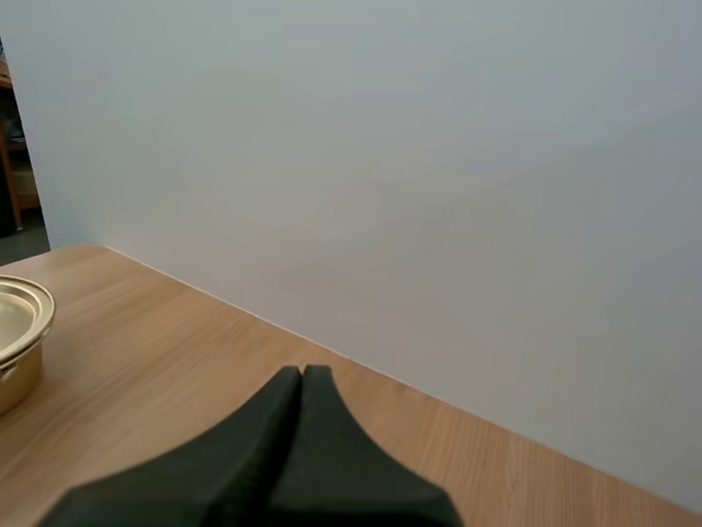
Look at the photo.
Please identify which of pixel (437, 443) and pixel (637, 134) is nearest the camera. pixel (637, 134)
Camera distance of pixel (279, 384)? 10.3 centimeters
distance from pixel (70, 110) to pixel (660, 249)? 72.2 centimeters
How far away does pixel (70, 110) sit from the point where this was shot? 58.9 centimeters
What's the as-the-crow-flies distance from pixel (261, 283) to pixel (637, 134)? 42.7 centimeters
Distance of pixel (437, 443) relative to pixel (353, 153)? 30.7 centimeters
